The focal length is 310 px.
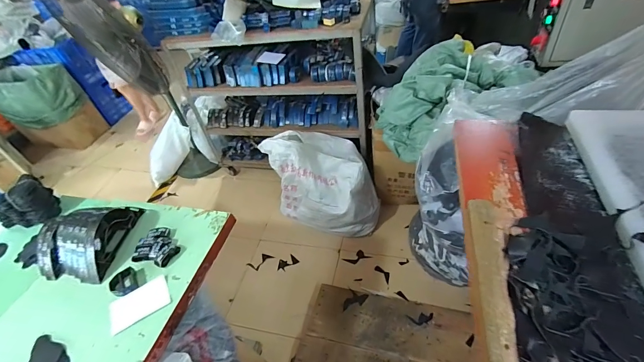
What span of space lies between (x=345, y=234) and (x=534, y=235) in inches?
50.29

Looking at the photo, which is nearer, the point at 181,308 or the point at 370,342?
the point at 181,308

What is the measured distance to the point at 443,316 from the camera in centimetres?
132.9

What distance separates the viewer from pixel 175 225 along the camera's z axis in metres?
1.070

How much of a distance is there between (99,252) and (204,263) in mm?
323

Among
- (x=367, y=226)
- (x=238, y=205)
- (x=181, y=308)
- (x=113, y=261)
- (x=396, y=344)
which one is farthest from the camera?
(x=238, y=205)

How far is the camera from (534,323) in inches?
16.90

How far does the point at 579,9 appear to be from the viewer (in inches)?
39.21

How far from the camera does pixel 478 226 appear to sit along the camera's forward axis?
51.7 cm

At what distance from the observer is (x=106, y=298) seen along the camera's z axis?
34.67 inches

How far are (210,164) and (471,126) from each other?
213.1 centimetres

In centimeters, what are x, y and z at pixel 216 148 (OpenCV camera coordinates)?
(-77.1, -23.9, 229.6)

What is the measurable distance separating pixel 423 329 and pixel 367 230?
1.973ft

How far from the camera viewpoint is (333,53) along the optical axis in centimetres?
177.4

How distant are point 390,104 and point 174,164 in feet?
5.856

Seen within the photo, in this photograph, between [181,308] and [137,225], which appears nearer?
[181,308]

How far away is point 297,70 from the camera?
1.675 m

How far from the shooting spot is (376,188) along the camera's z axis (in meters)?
1.871

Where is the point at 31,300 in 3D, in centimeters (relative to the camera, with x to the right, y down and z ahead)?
(-84.7, 34.8, 91.2)

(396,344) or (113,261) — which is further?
(396,344)

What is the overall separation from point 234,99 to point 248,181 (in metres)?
0.578

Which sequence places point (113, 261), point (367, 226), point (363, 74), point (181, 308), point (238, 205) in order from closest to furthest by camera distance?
point (181, 308)
point (113, 261)
point (363, 74)
point (367, 226)
point (238, 205)

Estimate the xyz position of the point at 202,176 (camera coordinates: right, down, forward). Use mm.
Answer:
(-927, -32, 2429)
